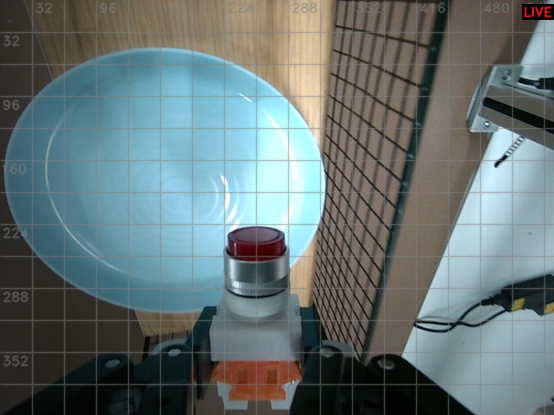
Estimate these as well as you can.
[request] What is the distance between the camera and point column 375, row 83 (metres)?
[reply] Roughly 0.163 m
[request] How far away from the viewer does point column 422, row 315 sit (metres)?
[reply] Roughly 0.640 m
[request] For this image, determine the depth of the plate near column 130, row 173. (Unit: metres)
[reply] Roughly 0.206 m
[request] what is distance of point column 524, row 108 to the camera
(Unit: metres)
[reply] Roughly 0.348 m
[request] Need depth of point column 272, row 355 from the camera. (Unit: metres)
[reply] Roughly 0.132 m
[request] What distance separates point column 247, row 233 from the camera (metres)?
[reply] Roughly 0.138 m
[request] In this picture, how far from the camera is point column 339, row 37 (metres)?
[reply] Roughly 0.188 m
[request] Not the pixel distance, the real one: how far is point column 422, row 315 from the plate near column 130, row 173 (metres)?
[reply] Roughly 0.610 m
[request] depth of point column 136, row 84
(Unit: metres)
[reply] Roughly 0.175 m
